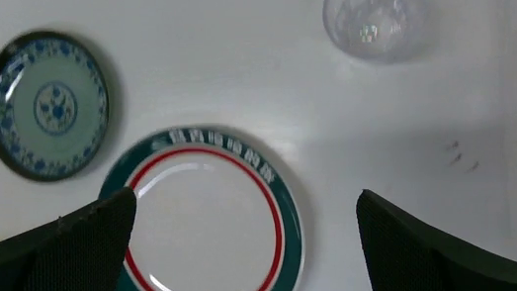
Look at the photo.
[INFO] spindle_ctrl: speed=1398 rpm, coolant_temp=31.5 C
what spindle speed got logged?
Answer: 1398 rpm
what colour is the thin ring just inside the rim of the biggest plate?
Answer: The thin ring is red.
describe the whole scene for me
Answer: Two round dishes sit on a pale, shiny surface: a large white one with a dark green rim and a red ring, and a smaller greenish one with a blue floral pattern. A clear, glass-like object is at the top, partly cut off by the frame. Two dark gripper fingers come in from the lower left and lower right.
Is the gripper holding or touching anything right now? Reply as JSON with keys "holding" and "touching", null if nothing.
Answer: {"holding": null, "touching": null}
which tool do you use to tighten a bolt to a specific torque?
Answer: A torque wrench
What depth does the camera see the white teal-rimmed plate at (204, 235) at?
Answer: 35.4 cm
